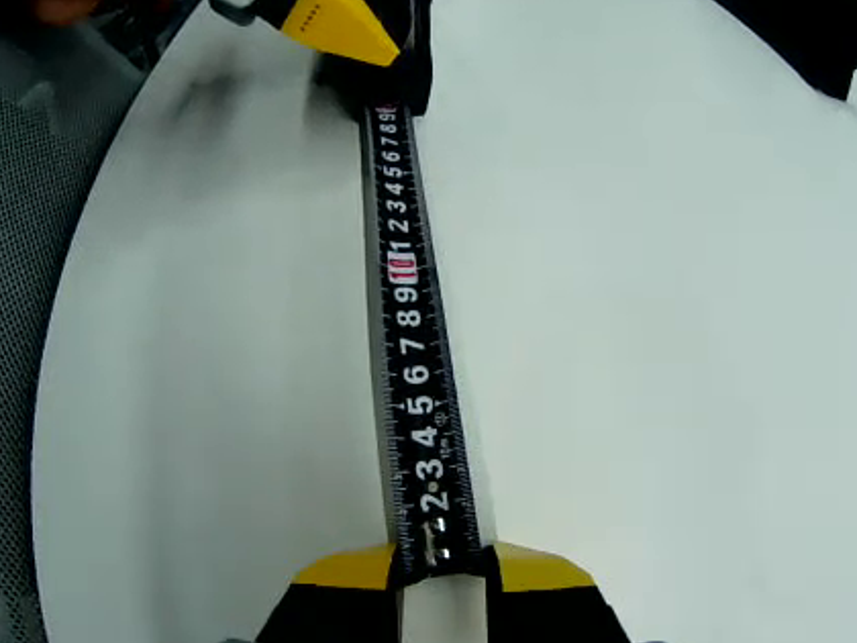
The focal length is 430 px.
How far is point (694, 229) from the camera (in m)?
0.17
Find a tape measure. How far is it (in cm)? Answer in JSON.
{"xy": [425, 454], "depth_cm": 12.2}
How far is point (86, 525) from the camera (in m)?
0.12
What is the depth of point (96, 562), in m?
0.12
